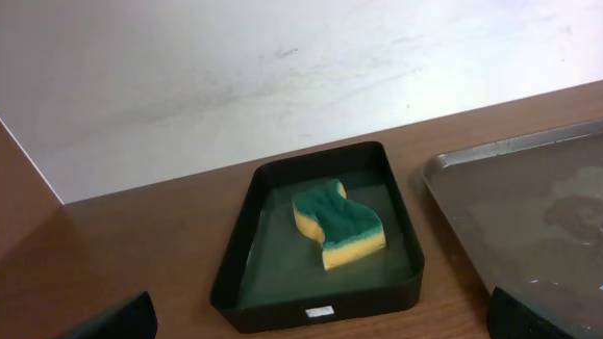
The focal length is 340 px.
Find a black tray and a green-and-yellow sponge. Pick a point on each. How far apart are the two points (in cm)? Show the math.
Black tray: pixel (275, 291), depth ≈ 33.1 cm
Green-and-yellow sponge: pixel (335, 222), depth ≈ 35.8 cm
Gap in the image plane ≈ 8.9 cm
Depth gap = 35.8 − 33.1 = 2.7 cm
Distance = √(gap in the image plane² + depth gap²) = √(8.9² + 2.7²) = 9.3 cm
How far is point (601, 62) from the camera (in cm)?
57.1
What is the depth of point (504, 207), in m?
0.36
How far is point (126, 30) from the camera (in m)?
0.52
